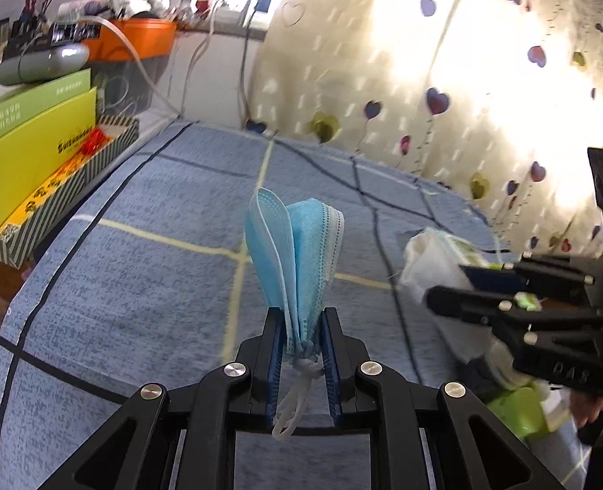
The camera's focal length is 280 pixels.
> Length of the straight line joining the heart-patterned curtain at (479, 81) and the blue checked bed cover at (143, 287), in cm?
70.9 cm
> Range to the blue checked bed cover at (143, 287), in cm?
19.7 cm
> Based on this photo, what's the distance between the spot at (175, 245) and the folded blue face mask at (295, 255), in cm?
16.9 cm
